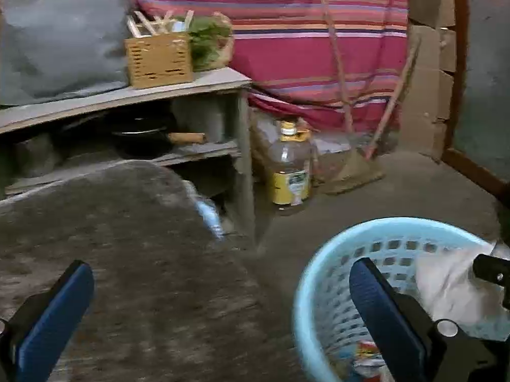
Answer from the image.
compared to the basket at (158, 59), the oil bottle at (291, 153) is more to the right in this shot.
the depth move for the oil bottle to reach the basket at (158, 59), relative to the camera, is closer
Along the image's vertical axis, the oil bottle is displaced from the basket at (158, 59) in this direction: down.
